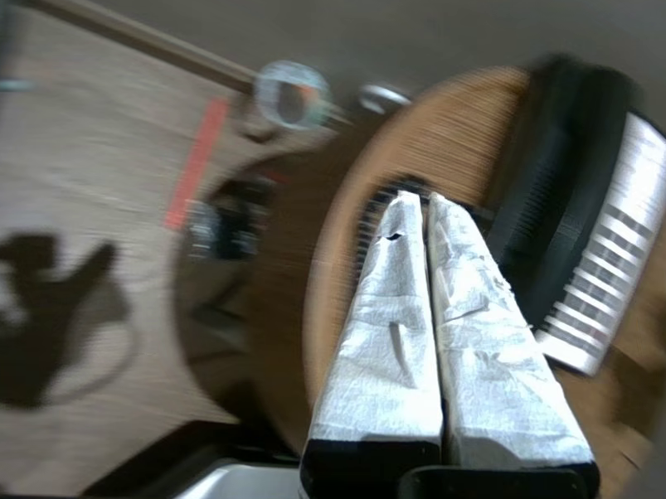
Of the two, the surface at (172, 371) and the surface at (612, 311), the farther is the surface at (172, 371).
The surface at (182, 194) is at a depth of 905 mm.
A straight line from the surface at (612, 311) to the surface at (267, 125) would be 698 mm long.
